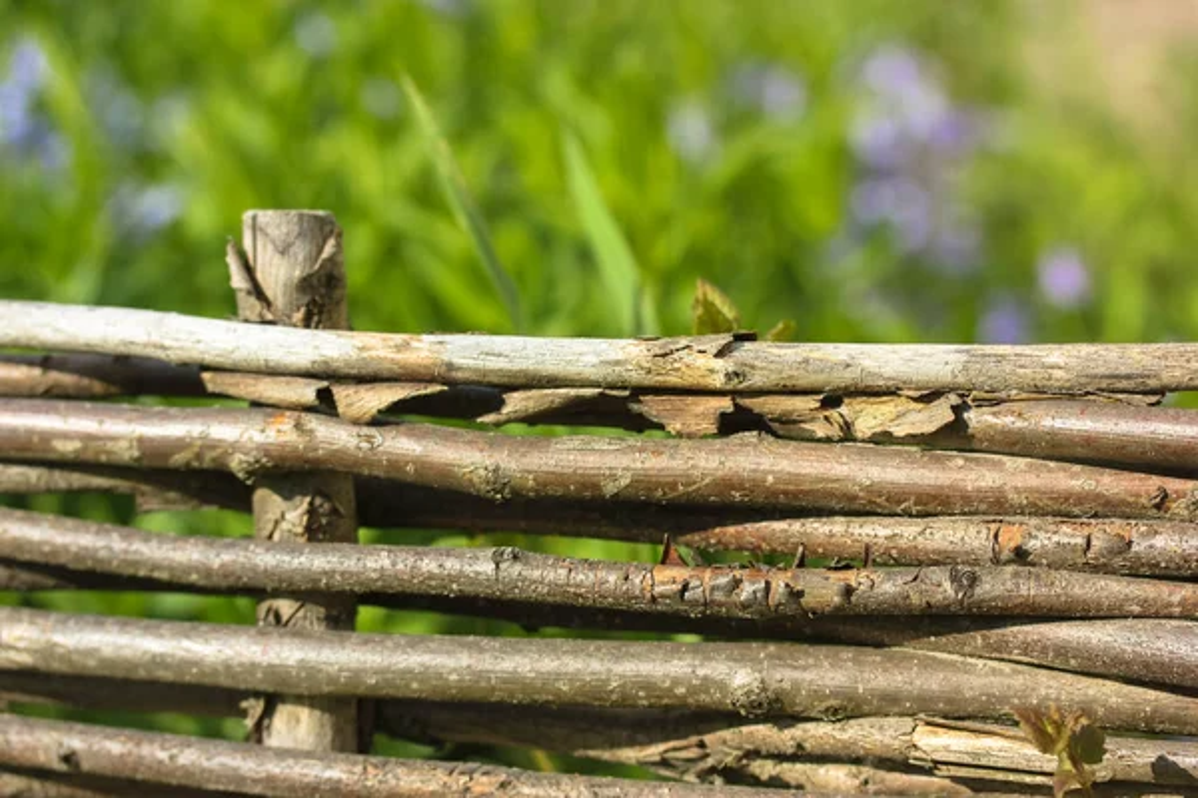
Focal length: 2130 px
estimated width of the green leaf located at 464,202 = 1.0 cm
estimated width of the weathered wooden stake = 3.8 cm
